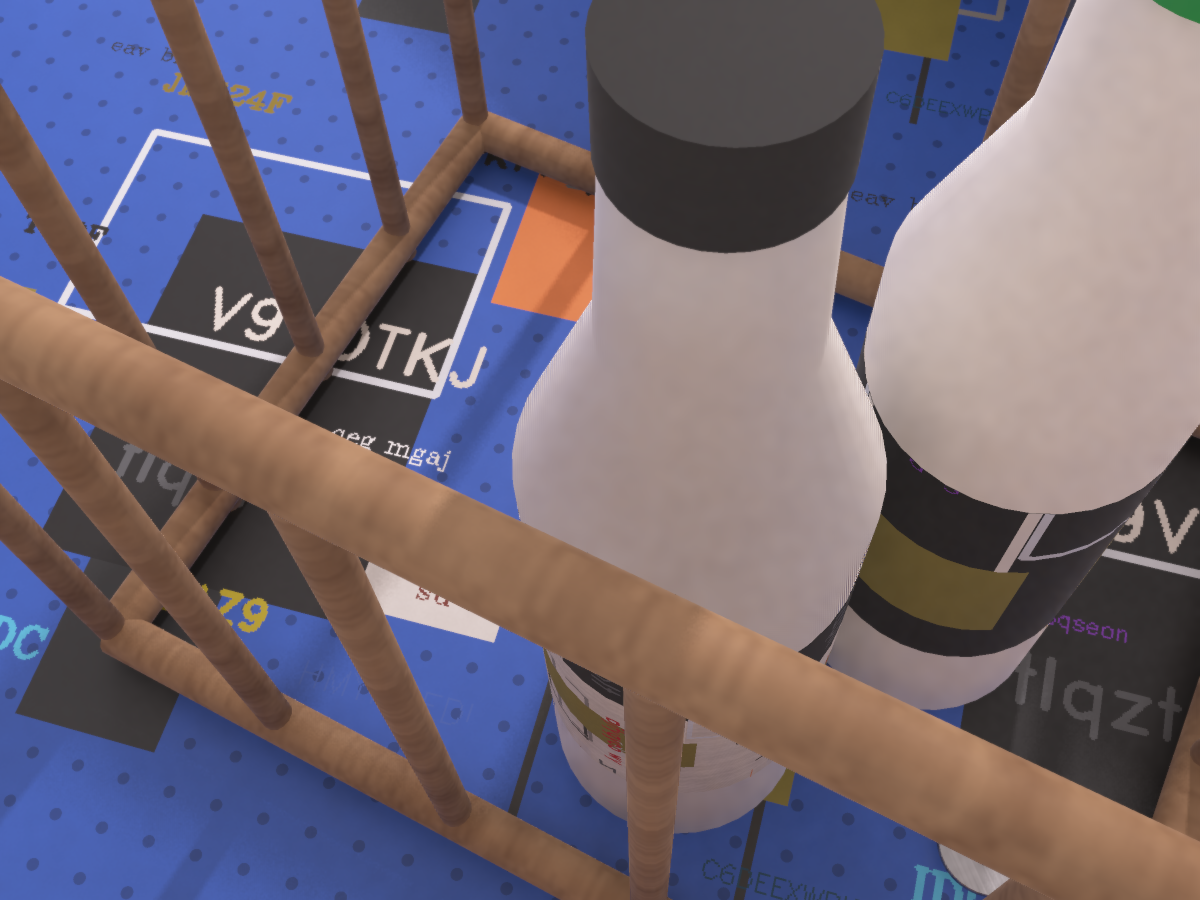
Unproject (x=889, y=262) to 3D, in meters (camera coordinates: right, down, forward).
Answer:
(0.050, -0.032, 0.235)

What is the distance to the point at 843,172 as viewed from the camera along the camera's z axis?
143 millimetres

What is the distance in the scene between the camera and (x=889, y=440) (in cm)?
24.9

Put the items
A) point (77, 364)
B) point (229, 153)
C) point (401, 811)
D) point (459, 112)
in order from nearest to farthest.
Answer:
point (77, 364) → point (229, 153) → point (401, 811) → point (459, 112)

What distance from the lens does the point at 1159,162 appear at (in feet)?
0.587

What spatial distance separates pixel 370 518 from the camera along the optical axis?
153mm

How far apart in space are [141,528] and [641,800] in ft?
0.318

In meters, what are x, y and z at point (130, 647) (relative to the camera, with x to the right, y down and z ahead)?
(-0.116, 0.049, 0.340)

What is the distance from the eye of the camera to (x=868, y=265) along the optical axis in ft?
1.270

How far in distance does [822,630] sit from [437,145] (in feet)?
0.824

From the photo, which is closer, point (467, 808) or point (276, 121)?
point (467, 808)

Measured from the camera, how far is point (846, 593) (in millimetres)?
225

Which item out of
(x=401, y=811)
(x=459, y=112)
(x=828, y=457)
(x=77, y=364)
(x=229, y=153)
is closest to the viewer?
(x=77, y=364)

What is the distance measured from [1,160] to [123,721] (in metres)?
0.158

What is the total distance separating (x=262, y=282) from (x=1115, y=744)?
26.6 cm

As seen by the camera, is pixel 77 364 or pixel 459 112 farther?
pixel 459 112

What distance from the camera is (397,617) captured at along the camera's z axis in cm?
35.6

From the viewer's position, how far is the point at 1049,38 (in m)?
0.288

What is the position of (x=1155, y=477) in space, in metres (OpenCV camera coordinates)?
(0.098, 0.005, 0.241)

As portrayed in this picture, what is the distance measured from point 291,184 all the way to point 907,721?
32.8 cm

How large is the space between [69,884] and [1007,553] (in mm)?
230

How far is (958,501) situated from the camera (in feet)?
0.801
